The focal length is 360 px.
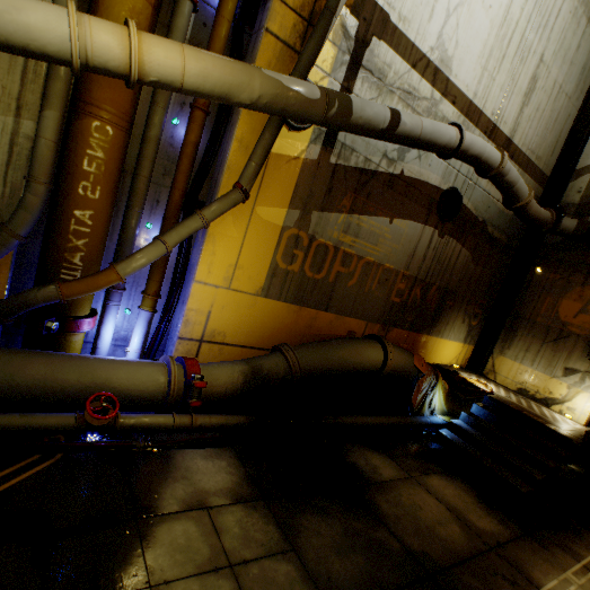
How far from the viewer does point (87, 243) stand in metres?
5.10

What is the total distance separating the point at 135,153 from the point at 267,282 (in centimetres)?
299

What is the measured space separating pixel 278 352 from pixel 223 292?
4.81ft

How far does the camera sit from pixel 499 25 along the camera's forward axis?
8173 millimetres

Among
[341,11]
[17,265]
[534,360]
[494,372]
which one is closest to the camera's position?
[17,265]

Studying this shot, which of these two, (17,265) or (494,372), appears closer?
(17,265)

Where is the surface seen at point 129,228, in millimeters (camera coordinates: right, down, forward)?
(-2501, -989, 5580)

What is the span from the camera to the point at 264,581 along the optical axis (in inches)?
128

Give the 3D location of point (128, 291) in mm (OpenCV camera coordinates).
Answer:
(-2828, -42, 6194)

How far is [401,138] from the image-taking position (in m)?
6.22

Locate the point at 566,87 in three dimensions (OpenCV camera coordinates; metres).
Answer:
(7.35, -5.57, 10.03)

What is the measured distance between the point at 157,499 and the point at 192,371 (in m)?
1.90

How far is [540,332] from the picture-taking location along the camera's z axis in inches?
403

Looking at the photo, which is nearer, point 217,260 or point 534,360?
point 217,260

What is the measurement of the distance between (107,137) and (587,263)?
11.5 metres

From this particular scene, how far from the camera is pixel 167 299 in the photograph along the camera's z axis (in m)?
6.46

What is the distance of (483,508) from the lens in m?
5.77

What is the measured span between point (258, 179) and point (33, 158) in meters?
3.14

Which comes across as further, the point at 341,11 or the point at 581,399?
the point at 581,399

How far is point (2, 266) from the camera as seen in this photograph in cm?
490

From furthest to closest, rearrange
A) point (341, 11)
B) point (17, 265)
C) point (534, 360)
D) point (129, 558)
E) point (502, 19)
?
point (534, 360)
point (502, 19)
point (341, 11)
point (17, 265)
point (129, 558)

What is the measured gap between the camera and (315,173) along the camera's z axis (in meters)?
6.88

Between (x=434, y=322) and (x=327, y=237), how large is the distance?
4618 millimetres
